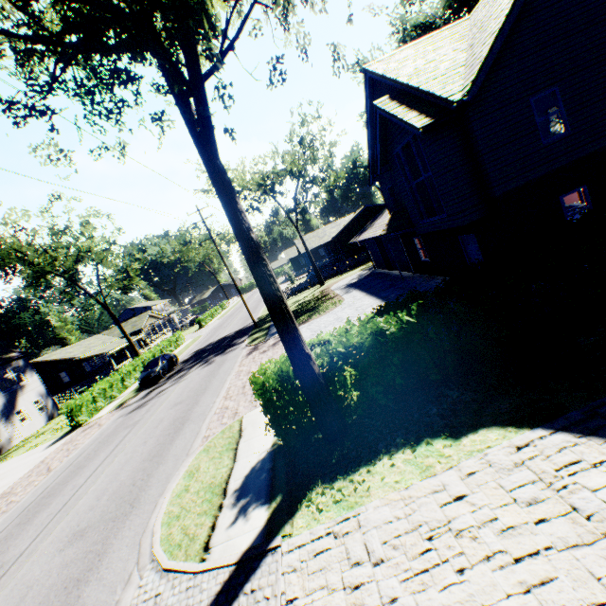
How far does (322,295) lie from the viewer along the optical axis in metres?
29.2

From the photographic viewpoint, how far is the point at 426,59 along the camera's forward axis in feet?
42.2

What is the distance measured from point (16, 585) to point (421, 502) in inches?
412

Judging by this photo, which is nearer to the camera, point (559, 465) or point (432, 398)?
point (559, 465)

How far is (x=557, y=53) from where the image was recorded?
10.1 m

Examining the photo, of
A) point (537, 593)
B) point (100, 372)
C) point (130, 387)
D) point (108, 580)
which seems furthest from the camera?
point (100, 372)

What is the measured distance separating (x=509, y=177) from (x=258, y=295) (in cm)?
5788

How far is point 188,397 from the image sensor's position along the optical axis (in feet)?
55.4

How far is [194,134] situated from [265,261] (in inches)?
134

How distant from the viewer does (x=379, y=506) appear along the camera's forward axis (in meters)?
5.39

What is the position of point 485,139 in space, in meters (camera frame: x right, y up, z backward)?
(6.26, 5.61, -10.41)

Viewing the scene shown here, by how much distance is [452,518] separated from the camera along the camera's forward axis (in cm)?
465

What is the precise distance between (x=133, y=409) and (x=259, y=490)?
641 inches

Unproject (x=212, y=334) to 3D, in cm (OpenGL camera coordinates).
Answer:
(-1142, -401, -3828)

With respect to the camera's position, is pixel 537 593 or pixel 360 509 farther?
pixel 360 509

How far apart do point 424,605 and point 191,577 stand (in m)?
4.25

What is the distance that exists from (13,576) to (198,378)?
39.6ft

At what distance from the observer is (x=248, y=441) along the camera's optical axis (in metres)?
9.29

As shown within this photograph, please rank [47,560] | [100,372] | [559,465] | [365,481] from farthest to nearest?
[100,372] → [47,560] → [365,481] → [559,465]

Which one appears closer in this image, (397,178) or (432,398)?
(432,398)

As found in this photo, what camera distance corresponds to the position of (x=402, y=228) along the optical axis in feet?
54.2

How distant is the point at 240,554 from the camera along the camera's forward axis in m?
5.59

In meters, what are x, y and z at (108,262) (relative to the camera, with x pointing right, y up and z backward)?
(-21.83, 4.52, -34.00)
